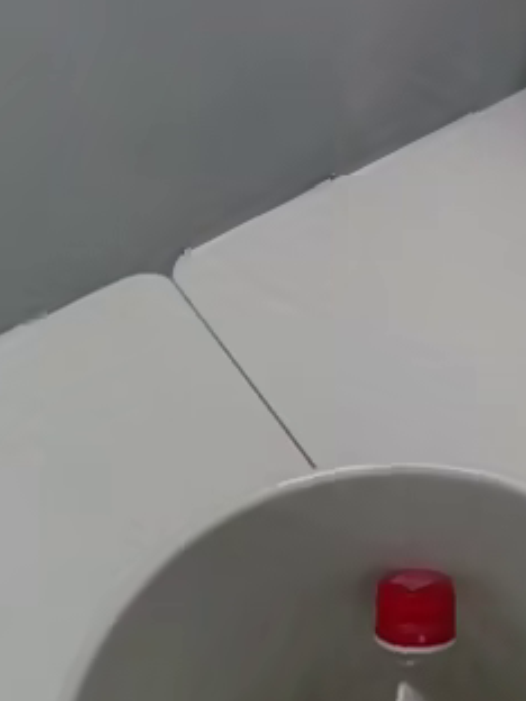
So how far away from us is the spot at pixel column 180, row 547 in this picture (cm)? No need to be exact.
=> 32 cm
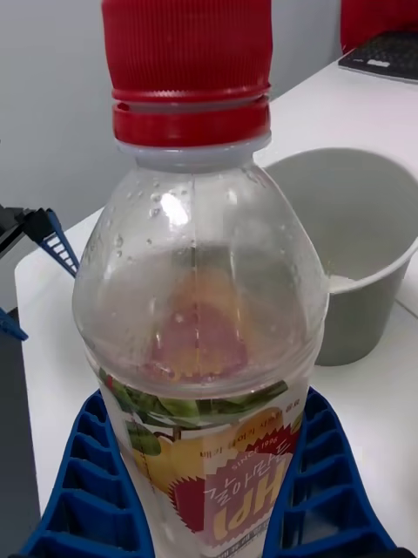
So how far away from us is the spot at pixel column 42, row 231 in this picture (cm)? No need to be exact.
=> 41 cm
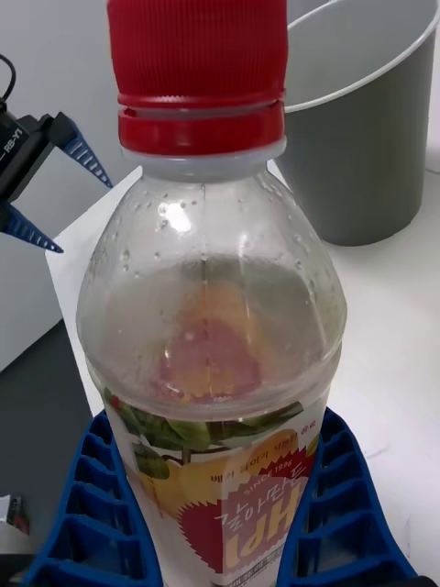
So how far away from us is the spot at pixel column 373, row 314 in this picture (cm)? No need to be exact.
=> 43 cm
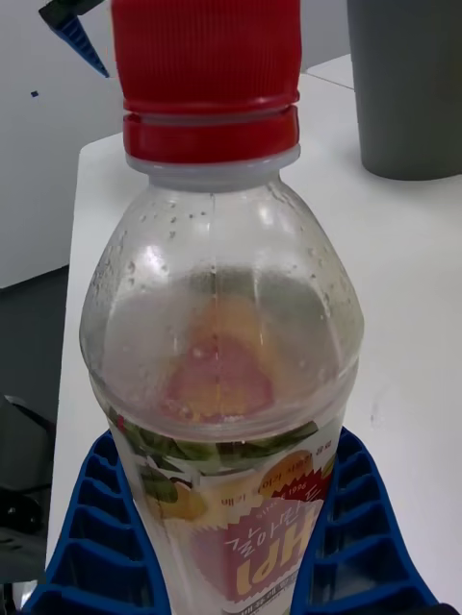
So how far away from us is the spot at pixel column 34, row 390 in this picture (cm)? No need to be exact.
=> 146 cm
